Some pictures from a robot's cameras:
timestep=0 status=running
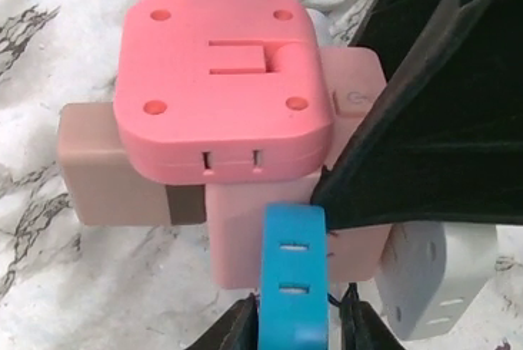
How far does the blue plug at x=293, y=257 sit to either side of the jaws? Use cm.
left: 0.2

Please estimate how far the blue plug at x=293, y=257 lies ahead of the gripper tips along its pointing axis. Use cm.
0.5

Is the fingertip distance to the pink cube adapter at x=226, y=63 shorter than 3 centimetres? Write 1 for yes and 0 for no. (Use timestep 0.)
0

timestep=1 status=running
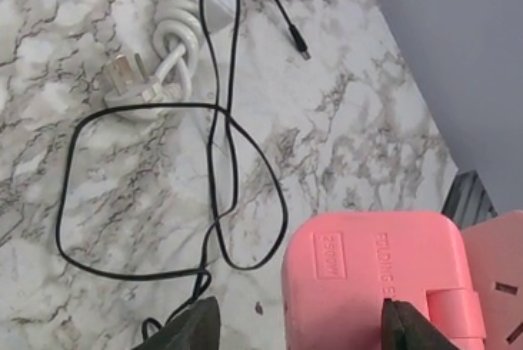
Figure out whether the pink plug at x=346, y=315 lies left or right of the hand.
right

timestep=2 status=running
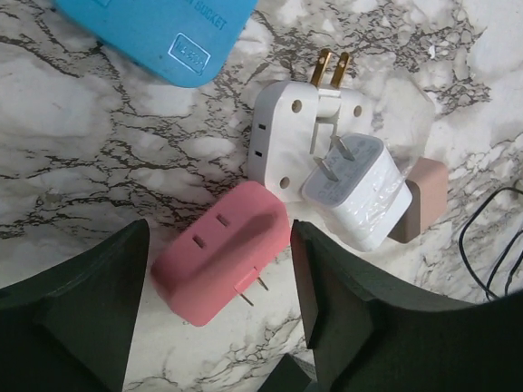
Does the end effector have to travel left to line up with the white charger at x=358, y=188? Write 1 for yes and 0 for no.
0

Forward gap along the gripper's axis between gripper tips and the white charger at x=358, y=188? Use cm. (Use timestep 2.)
1.7

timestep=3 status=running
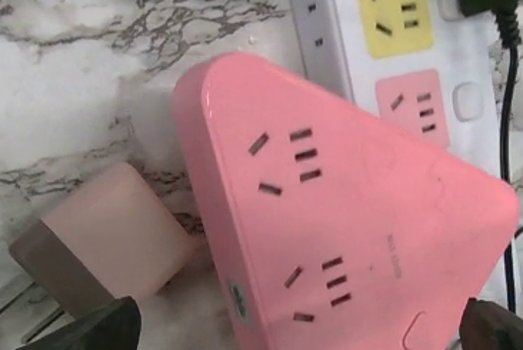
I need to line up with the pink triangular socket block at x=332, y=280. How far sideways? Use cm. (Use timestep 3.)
right: 0.8

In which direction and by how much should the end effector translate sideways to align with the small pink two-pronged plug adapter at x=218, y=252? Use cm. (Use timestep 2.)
left: 0.2

